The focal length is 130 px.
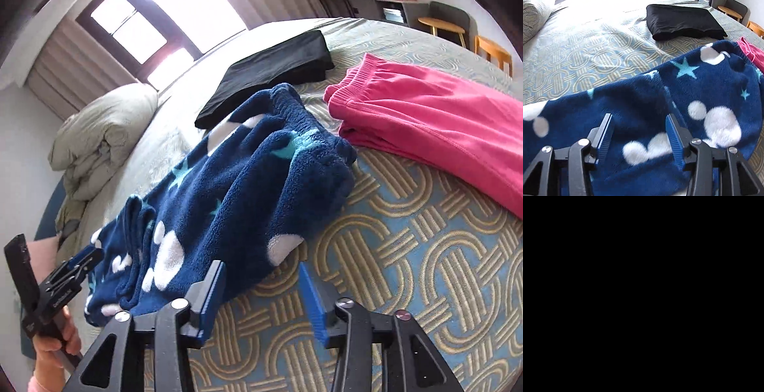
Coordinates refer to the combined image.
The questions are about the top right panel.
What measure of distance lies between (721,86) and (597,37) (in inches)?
14.33

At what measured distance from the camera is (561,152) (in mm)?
69

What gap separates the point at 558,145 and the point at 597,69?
0.622ft

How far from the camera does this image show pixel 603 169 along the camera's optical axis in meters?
0.127

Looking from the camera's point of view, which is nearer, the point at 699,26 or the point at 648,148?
the point at 648,148

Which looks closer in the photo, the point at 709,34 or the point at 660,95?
the point at 660,95

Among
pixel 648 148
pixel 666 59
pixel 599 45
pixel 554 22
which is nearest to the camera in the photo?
pixel 648 148

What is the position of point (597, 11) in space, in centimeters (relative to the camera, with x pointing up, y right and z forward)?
(42.1, -22.8, 50.7)

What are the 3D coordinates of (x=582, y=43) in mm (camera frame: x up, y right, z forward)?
(166, -189, 343)

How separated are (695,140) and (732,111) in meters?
0.146

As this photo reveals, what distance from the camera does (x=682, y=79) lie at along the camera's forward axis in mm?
218

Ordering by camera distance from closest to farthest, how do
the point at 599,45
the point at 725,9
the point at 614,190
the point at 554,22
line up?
the point at 614,190
the point at 599,45
the point at 554,22
the point at 725,9

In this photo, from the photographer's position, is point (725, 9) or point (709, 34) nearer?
point (709, 34)

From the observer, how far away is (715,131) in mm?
164

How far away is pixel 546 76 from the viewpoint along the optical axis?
0.272 m

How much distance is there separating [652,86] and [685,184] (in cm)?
13.0

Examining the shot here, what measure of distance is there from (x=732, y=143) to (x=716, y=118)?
0.157ft

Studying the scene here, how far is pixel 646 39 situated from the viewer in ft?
1.117

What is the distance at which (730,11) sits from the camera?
51.34 inches

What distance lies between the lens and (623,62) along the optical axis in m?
0.292

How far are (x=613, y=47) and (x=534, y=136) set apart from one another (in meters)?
0.286

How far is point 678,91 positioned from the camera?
0.207 meters

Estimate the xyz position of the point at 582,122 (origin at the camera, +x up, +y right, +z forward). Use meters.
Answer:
(-0.033, -0.079, 0.155)
